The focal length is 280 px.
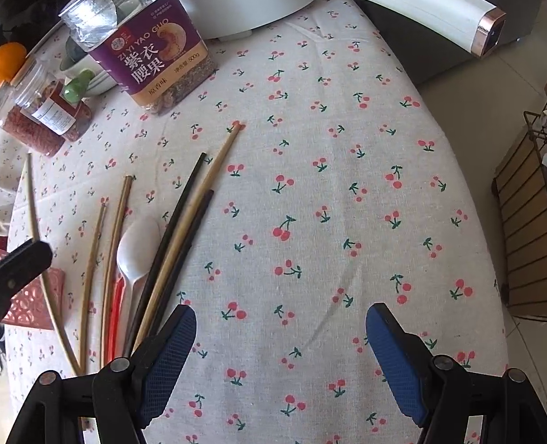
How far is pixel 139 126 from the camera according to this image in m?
0.271

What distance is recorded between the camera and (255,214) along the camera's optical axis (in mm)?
199

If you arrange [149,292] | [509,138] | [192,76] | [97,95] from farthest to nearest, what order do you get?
[509,138] > [97,95] > [192,76] > [149,292]

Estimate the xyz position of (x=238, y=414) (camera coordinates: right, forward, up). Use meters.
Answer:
(-0.025, 0.153, -0.128)

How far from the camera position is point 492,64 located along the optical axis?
20.28 inches

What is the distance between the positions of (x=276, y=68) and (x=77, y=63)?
0.261m

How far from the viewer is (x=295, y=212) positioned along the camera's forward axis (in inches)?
7.56

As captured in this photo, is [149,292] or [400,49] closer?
[149,292]

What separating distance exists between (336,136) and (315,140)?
0.017 metres

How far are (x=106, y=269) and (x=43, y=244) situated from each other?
0.092 metres

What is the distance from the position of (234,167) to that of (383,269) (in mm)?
136

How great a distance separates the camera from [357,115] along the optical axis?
0.205 m

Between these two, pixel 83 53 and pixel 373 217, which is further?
pixel 83 53

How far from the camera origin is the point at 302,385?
0.494ft

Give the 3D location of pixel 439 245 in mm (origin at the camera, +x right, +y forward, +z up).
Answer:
(106, 155, -14)

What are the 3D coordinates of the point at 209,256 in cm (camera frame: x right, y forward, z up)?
(-4.7, 19.8, -2.5)

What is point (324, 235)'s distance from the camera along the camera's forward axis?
7.11 inches

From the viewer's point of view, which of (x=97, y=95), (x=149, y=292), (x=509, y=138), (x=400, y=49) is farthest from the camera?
(x=509, y=138)

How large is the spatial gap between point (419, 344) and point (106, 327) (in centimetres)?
23.4

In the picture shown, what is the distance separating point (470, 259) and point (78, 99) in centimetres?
42.3

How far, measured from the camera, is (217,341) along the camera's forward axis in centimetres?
17.5

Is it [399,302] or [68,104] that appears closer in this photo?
[399,302]

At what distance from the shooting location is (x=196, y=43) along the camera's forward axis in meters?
0.225
